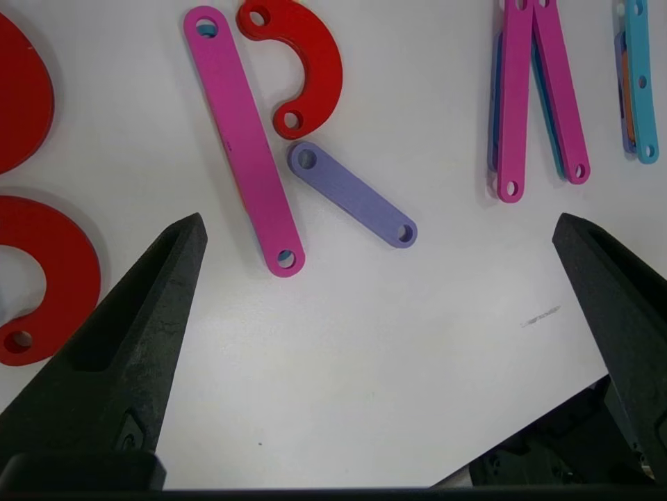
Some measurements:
Work out whether point <119, 229> or point <503, 431> is the more distant one.
=> Point <503, 431>.
I want to know how far point <349, 207> is from the camera. (Unit: cm)
=> Approx. 24.2 cm.
Can you tell how far point <146, 107> is from the camera, in cm?
=> Approx. 20.6 cm.
distance from camera to point <586, 145>, in cm?
=> Approx. 31.5 cm.
How far does point <310, 283> lie from the point of view of this shot, in cm?
=> Approx. 24.5 cm.
What's the camera's distance to point <70, 108>, in cm?
=> Approx. 19.5 cm.
Between point <503, 431> and point <310, 283>, how far is it, in cm?
=> Approx. 18.2 cm.
